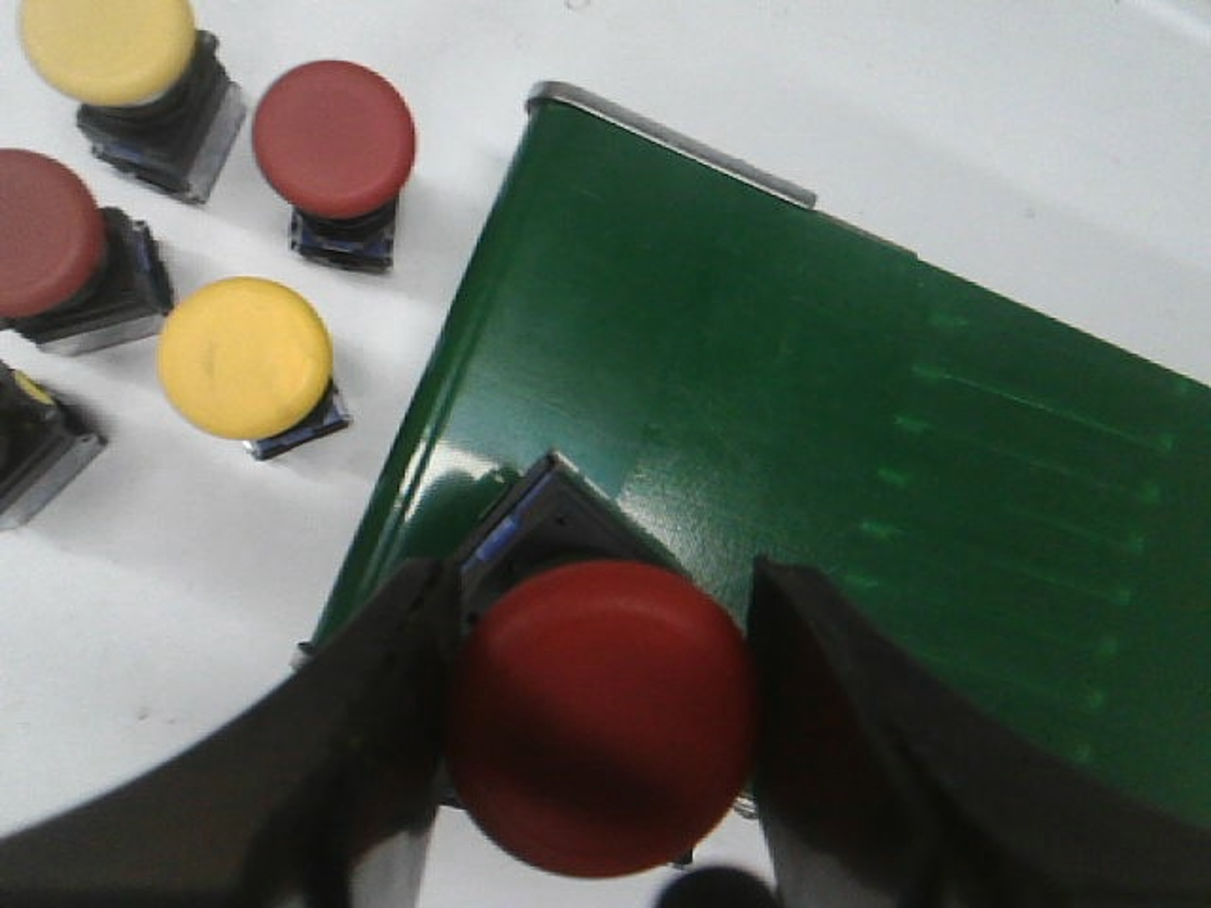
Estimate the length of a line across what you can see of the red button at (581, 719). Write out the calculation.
Physical size ~ 3.7 cm
Opposite edges: (447, 719), (752, 719)
Apparent size = 752 - 447 = 305 px
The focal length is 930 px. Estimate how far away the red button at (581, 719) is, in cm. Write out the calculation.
Distance from the camera = focal length * physical size / apparent size = 930 * 3.7 / 305 = 11.3 cm
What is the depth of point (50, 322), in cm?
24.5
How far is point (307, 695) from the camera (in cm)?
8.4
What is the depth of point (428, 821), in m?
0.109
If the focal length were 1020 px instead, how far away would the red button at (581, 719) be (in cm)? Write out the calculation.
Distance from the camera = focal length * physical size / apparent size = 1020 * 3.7 / 305 = 12.4 cm
